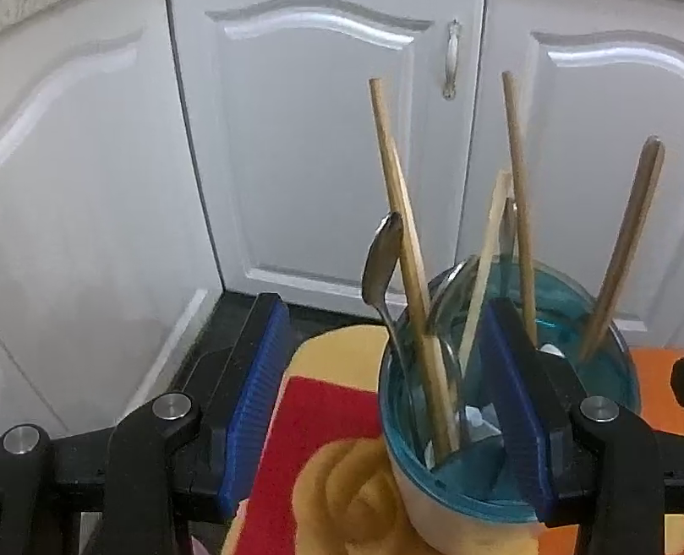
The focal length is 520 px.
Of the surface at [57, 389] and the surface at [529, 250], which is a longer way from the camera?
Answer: The surface at [57, 389]
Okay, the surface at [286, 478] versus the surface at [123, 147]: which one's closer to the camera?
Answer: The surface at [286, 478]
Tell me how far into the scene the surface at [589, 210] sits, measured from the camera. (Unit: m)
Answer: 0.721 m
